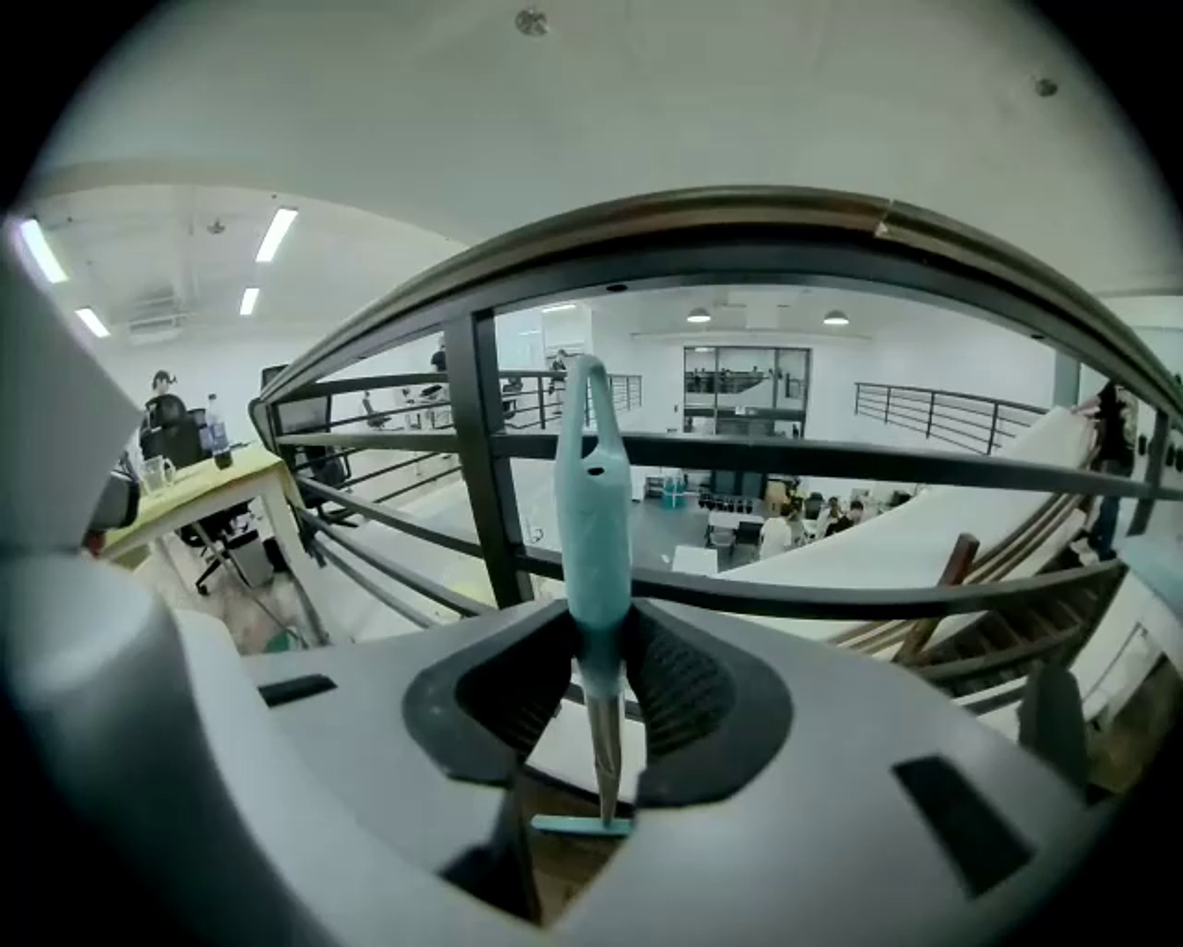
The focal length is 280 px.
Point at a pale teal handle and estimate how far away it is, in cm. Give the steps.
Position in the image: (594, 491)
Edges: (559, 527), (627, 527)
Apparent size = 627 - 559 = 68 px
Real size ≈ 2.2 cm
Distance = focal length × real size / apparent size = 280 × 2.2 / 68 = 9.1 cm
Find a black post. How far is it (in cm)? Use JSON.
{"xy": [470, 341], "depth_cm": 30.2}
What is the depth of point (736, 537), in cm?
500.3
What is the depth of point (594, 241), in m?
0.210
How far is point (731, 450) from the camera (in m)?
0.241
